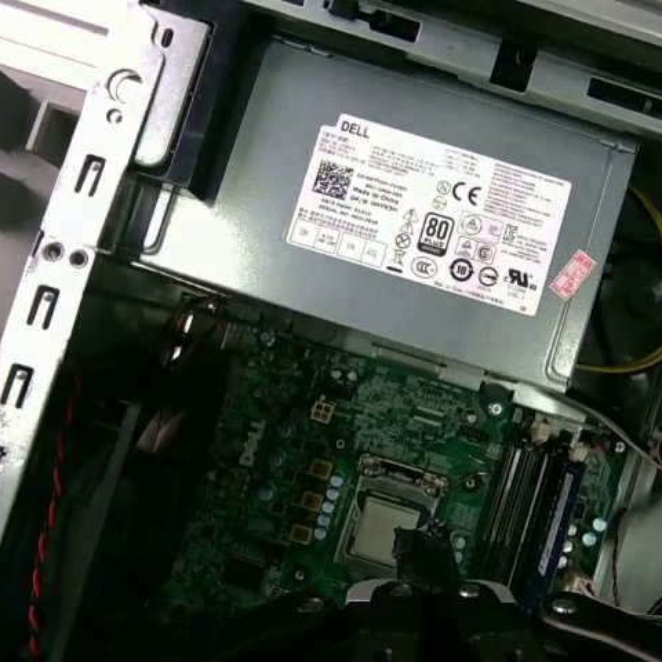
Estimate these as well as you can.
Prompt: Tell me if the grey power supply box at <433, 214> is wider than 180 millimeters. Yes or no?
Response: No.

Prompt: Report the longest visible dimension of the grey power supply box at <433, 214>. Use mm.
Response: 116

